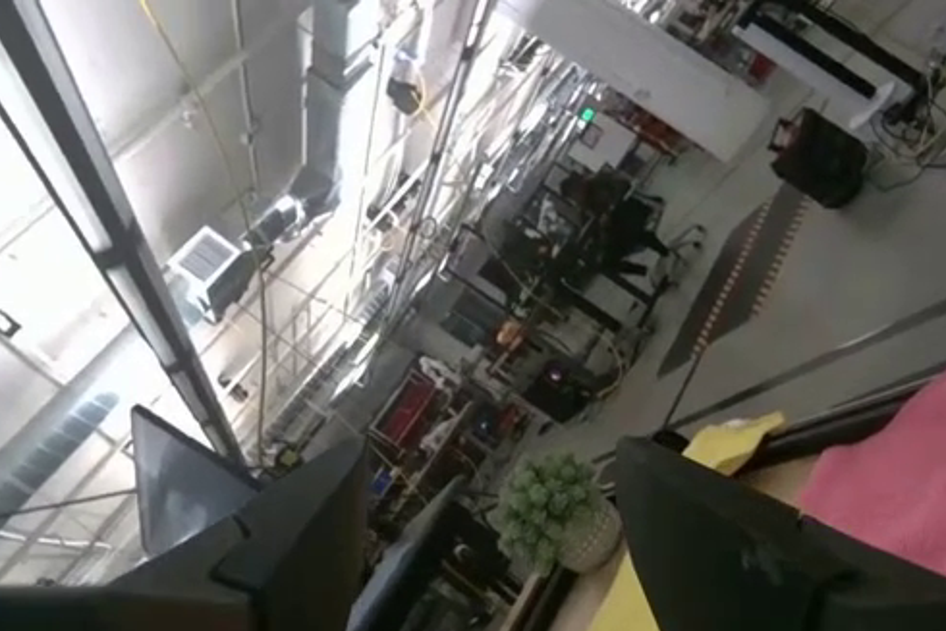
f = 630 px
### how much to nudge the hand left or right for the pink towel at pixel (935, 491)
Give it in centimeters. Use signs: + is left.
-26.8

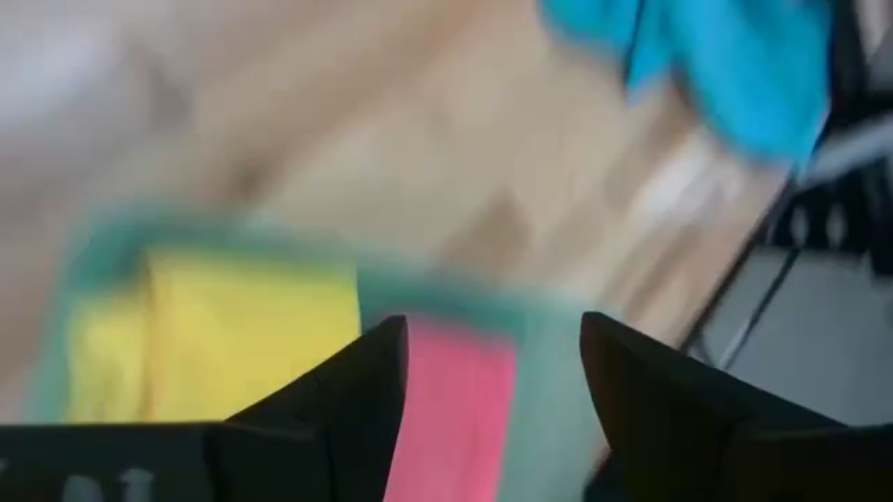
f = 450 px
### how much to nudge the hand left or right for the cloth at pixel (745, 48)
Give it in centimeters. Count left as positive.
-24.1

